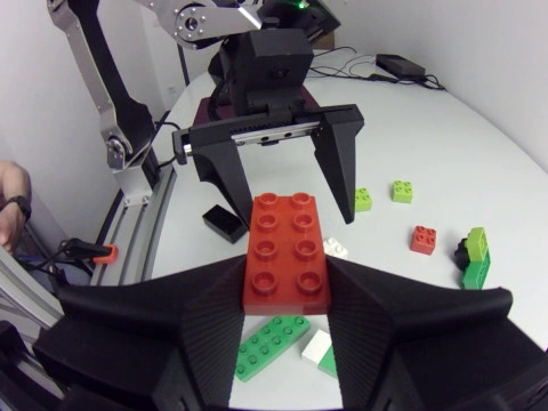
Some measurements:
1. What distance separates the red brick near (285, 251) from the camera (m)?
0.104 m
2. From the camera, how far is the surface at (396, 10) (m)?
0.873 m
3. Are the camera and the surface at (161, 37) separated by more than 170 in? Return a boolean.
false
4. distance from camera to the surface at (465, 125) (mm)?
555 mm
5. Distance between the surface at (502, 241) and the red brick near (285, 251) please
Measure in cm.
40.1 cm
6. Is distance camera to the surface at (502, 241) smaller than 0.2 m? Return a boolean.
false
